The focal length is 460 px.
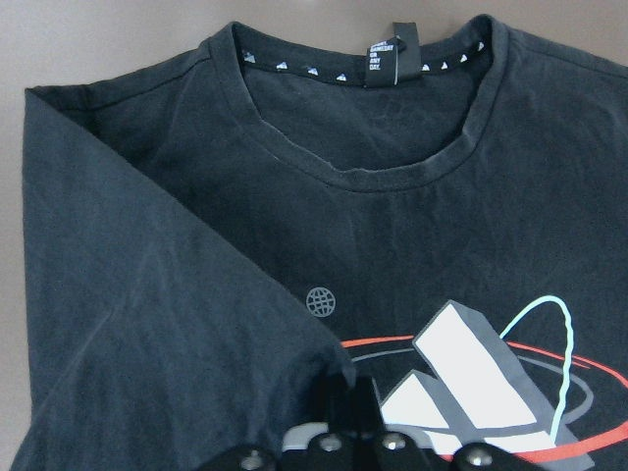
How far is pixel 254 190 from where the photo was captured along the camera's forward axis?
273 millimetres

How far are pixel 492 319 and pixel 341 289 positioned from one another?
0.097 m

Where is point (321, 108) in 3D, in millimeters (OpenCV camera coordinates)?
(4, -84, 295)

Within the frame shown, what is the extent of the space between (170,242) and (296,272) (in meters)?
0.083

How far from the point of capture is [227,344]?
0.188 metres

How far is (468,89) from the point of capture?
32.1cm

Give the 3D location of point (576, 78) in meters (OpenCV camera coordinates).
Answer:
(0.191, -0.116, 0.331)

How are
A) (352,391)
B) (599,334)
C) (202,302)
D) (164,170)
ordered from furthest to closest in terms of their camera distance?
1. (599,334)
2. (164,170)
3. (202,302)
4. (352,391)

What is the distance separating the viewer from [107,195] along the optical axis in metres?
0.219

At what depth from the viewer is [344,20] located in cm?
32.4

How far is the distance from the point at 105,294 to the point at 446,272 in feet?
0.636

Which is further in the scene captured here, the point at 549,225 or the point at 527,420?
the point at 549,225

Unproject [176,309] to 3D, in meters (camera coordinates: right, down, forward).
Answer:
(-0.061, 0.031, 0.201)

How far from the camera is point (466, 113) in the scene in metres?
0.316

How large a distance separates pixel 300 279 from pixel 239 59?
0.146 meters

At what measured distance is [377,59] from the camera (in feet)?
0.991

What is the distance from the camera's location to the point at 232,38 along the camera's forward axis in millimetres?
276

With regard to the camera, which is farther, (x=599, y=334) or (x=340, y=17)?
(x=340, y=17)

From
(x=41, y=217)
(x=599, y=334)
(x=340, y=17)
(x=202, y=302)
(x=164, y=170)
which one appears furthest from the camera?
(x=340, y=17)

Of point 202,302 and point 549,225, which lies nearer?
point 202,302

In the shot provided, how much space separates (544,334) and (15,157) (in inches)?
13.01

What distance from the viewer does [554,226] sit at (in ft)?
1.008

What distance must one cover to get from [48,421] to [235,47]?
23.0 cm
